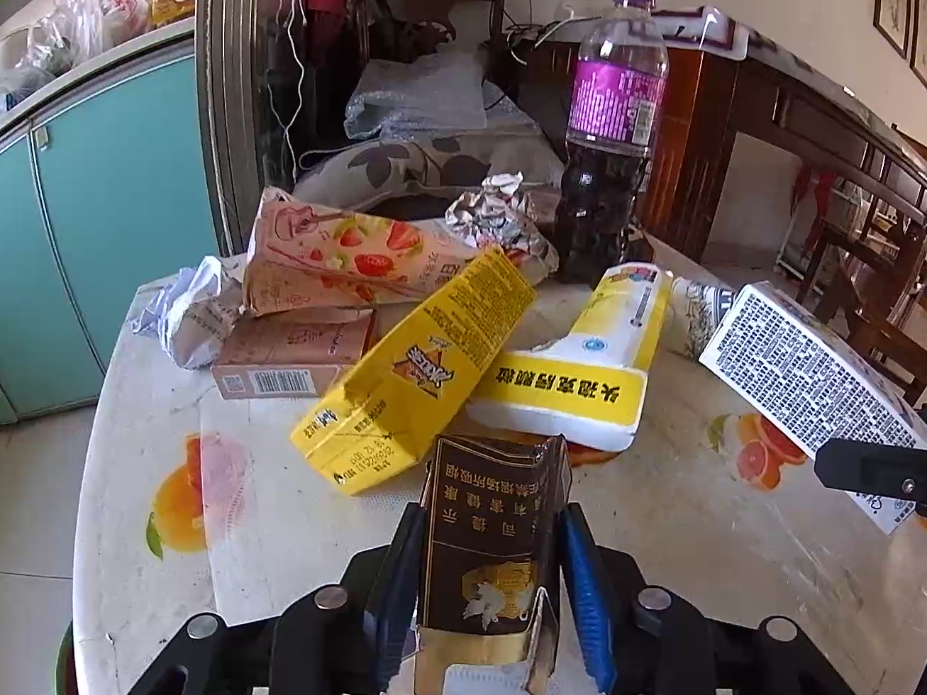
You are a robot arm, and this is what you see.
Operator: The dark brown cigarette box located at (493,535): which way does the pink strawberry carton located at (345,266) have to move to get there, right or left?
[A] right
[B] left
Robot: [A] right
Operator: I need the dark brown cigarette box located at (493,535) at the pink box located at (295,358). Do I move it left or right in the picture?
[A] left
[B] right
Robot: [A] left
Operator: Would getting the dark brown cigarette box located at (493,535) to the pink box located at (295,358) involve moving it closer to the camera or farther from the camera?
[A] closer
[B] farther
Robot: [B] farther
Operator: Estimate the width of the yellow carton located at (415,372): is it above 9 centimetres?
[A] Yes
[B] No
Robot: [B] No
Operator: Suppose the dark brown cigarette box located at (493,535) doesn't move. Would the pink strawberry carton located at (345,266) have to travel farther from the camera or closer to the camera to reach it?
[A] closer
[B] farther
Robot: [A] closer
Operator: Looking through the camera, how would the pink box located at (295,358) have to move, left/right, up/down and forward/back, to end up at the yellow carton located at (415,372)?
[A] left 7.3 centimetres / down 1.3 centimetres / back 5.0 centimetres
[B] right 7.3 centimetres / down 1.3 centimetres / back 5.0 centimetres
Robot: [B] right 7.3 centimetres / down 1.3 centimetres / back 5.0 centimetres
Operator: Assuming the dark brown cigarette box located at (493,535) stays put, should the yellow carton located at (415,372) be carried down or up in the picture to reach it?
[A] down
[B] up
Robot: [A] down
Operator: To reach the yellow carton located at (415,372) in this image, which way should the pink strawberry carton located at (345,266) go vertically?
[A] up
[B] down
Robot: [B] down
